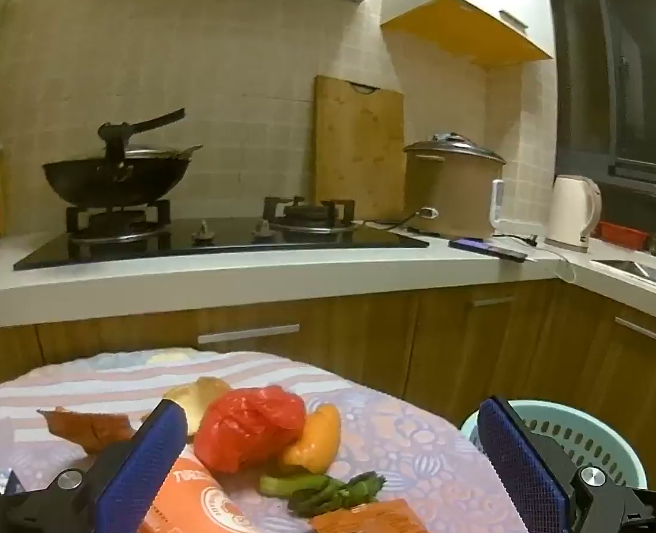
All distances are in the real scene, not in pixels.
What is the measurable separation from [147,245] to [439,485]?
50.9 cm

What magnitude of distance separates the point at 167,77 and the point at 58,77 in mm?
326

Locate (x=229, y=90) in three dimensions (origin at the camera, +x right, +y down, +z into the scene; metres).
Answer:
(-0.276, -0.501, 0.915)

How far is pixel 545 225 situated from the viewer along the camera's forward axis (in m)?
1.33

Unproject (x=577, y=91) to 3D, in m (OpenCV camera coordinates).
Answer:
(1.106, -0.824, 1.217)

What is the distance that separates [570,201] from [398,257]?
78.1 centimetres

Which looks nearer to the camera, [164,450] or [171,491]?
[164,450]

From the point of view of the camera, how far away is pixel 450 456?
0.937 ft

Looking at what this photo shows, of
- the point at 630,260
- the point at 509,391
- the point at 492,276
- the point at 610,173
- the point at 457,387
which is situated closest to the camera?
the point at 492,276

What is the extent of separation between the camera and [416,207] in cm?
87.8

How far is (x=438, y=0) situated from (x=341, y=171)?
0.61 m

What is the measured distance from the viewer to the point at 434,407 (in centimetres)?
71.1

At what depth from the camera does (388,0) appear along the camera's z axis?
3.227 feet

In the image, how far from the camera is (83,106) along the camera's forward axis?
74.5 centimetres

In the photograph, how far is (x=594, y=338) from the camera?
681mm

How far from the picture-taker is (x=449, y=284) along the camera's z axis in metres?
0.61

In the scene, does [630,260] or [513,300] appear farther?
[630,260]

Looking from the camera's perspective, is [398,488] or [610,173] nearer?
[398,488]

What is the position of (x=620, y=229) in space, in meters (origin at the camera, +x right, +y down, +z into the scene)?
(1.066, -0.165, 1.010)

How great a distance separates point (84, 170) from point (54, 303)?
0.821 ft

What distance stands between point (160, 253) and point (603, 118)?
64.65 inches

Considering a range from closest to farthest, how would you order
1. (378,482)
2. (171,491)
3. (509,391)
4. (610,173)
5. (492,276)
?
(171,491)
(378,482)
(492,276)
(509,391)
(610,173)

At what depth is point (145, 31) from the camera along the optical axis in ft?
2.50
